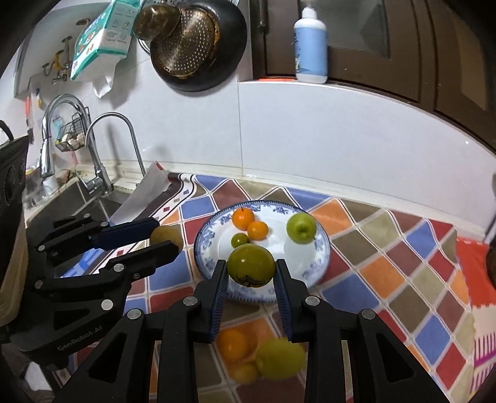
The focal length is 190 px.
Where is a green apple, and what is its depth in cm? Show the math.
Pixel: (302, 225)
Opposite edges: (301, 212), (301, 243)
Span in the image = 243 - 212 = 31 px
Actual span ≈ 4.9 cm
Distance from the camera = focal length · actual span / span in the image = 190 · 4.9 / 31 = 30.0 cm
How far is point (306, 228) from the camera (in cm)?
28.5
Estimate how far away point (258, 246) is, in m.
0.116
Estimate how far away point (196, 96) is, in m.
0.338
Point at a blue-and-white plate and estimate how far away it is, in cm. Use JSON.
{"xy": [307, 262], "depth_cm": 27.1}
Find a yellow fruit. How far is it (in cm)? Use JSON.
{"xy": [164, 232], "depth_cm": 14.0}
